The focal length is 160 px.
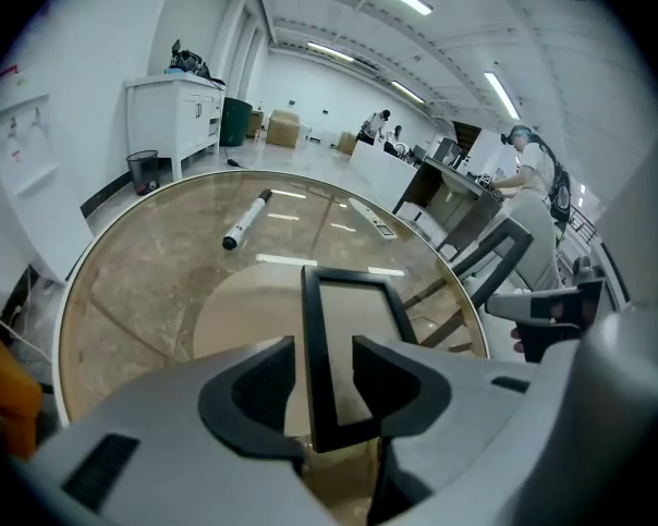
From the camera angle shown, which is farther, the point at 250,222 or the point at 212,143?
the point at 212,143

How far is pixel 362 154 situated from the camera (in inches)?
114.59

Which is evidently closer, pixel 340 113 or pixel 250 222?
pixel 250 222

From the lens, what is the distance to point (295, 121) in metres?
2.553

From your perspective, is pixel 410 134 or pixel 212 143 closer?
pixel 212 143

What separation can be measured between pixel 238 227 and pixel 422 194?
2.123m

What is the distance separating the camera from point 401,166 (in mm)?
2273

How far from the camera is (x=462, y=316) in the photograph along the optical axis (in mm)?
263

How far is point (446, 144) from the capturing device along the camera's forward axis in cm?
405.3

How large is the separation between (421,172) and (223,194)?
1932 millimetres

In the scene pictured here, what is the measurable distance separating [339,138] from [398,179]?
3.789 metres

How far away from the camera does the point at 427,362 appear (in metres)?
0.057

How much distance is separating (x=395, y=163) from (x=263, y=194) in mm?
2717

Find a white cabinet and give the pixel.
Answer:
[173, 109]

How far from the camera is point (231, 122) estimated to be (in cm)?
153.7

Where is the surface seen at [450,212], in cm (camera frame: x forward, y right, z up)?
(157.3, 136.8, 55.3)

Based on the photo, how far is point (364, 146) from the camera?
2.838m

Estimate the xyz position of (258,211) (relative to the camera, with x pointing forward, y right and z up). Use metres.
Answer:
(0.214, -0.098, 0.072)
